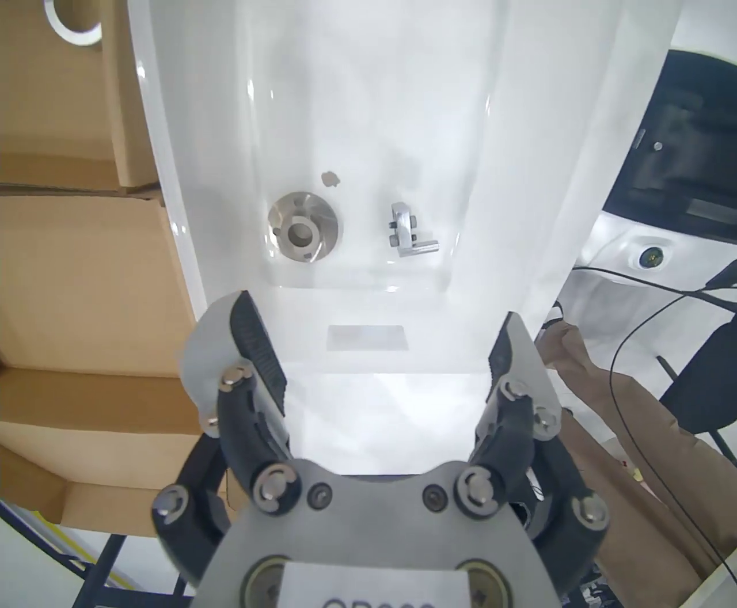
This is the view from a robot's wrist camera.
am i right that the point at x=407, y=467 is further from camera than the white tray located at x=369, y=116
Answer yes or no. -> yes
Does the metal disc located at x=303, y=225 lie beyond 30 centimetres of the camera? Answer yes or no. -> no
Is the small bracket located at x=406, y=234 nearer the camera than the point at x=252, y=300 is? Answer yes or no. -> no
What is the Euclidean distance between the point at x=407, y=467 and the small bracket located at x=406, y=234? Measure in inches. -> That's roughly 15.2 inches.
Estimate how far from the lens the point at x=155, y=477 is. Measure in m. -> I'd estimate 0.346 metres.
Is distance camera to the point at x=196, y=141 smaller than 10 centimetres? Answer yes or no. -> no
